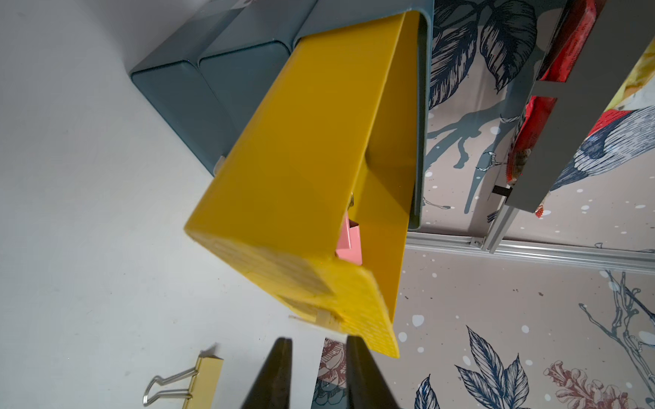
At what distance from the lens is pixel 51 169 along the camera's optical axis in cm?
16.1

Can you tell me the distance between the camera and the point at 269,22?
0.509 feet

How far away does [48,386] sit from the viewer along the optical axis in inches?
6.49

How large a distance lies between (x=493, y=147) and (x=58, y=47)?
63.6 cm

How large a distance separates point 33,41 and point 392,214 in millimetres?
299

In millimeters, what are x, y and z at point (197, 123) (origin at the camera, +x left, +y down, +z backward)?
(113, -66, -216)

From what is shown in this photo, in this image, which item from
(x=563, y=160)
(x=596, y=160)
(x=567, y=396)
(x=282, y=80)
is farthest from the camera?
(x=567, y=396)

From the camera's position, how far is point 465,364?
641 mm

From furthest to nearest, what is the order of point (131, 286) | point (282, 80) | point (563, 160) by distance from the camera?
point (563, 160) > point (131, 286) > point (282, 80)

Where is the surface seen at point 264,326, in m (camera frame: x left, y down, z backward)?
(0.103, 0.187, -0.408)

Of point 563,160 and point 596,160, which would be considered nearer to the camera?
point 563,160

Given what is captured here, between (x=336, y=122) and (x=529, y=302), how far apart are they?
0.821 metres

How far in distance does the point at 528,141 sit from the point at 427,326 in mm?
560

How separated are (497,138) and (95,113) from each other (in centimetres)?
60.8

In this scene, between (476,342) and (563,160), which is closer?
(563,160)

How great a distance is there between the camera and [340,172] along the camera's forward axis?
0.266ft

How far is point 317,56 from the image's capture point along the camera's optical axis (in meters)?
0.119

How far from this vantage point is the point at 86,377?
185 millimetres

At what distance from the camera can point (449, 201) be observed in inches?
27.81

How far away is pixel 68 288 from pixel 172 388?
0.148 meters

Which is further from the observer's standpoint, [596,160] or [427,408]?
[427,408]

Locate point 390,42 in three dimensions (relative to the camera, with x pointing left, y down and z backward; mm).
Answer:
(-28, -66, -110)

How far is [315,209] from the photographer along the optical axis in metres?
0.076
